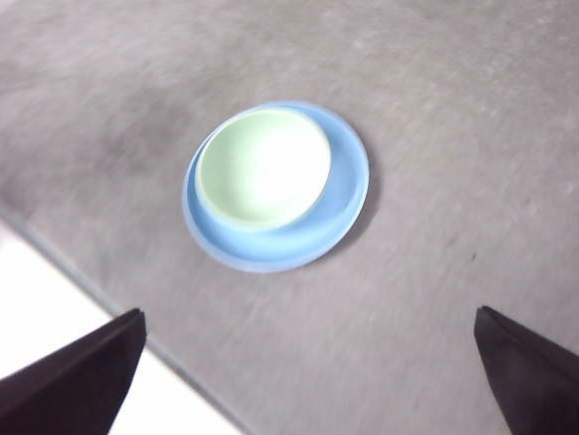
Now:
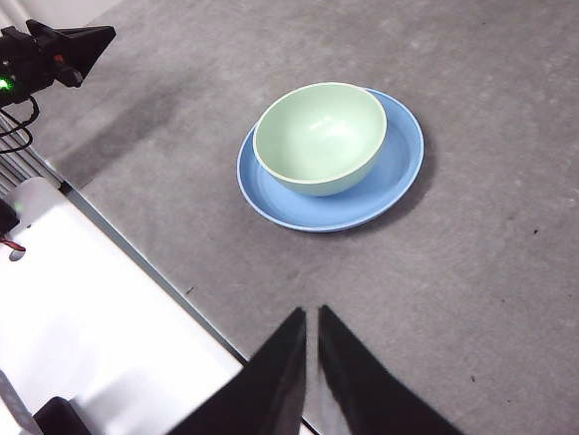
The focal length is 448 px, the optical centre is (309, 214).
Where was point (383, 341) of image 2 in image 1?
[336, 374]
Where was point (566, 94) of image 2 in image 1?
[506, 104]
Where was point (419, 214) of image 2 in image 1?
[366, 241]
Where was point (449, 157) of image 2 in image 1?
[394, 178]
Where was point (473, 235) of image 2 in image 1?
[417, 263]
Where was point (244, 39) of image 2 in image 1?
[179, 35]
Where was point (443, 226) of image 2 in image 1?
[389, 254]
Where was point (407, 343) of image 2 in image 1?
[357, 375]
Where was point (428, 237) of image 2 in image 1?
[375, 266]
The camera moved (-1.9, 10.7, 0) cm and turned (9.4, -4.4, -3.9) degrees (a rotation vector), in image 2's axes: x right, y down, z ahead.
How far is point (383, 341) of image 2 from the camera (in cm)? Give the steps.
In image 1: (336, 374)
Lens distortion: small
With the camera's turn undone = (336, 374) rotated by (-9.4, 4.4, 3.9) degrees = (360, 467)
Disparity in y = 467 - 341 = 126 px
Pixels from centre = 467 - 214 = 253 px
Depth = (focal length × move down - pixels from centre × move ahead) / disparity = (448 × 10.7 - 253 × 0) / 126 = (4793.6 - 0) / 126 = 4793.6 / 126 = 38.0 cm
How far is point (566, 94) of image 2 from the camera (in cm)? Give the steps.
In image 1: (506, 104)
Lens distortion: small
With the camera's turn undone = (506, 104) rotated by (-9.4, 4.4, 3.9) degrees = (548, 192)
Disparity in y = 192 - 94 = 98 px
Pixels from centre = 192 - 214 = -22 px
Depth = (focal length × move down - pixels from centre × move ahead) / disparity = (448 × 10.7 - (-22) × 0) / 98 = (4793.6 - 0) / 98 = 4793.6 / 98 = 48.9 cm
